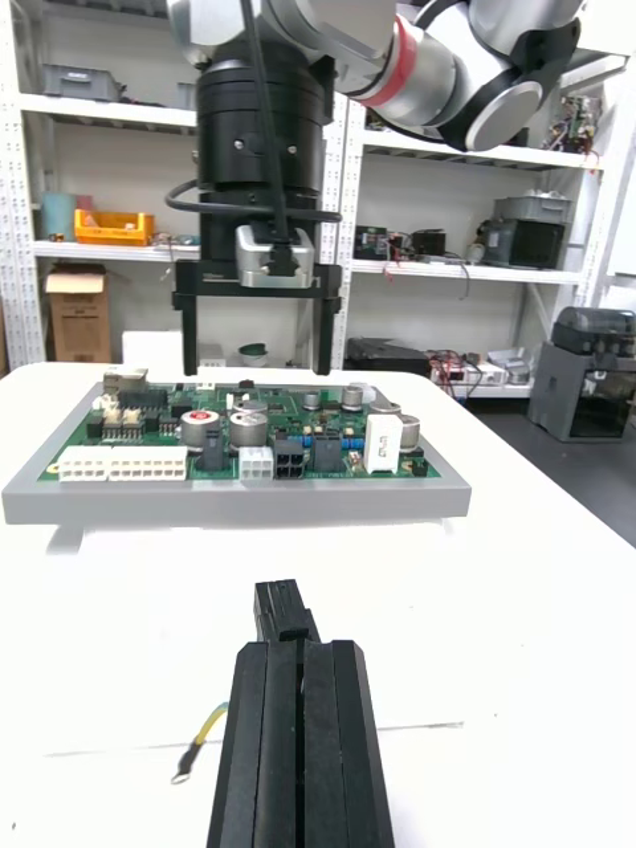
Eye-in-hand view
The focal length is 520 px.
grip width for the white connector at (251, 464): 0.6 in.
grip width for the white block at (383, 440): 0.6 in.
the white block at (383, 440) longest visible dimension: 1.0 in.
